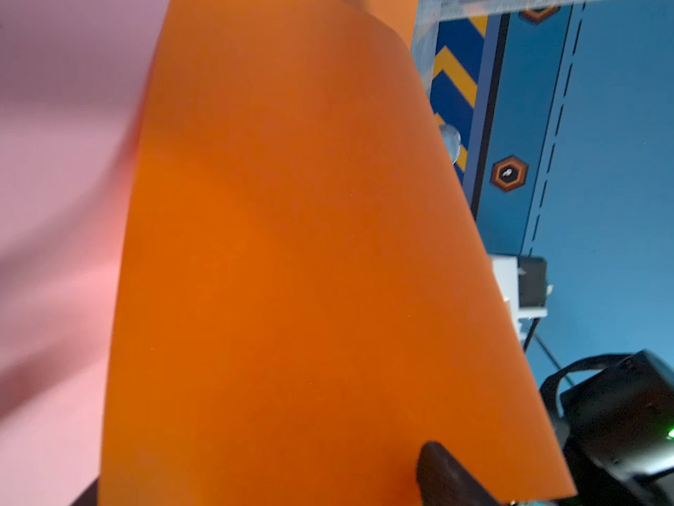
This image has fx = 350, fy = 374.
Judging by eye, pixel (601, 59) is 48.2 centimeters from the camera.
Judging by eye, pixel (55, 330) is 8.7 centimeters from the camera.
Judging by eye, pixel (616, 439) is 24.3 centimeters from the camera.
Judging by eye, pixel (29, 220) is 7.7 centimeters from the camera.
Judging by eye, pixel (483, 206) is 56.4 centimeters from the camera.
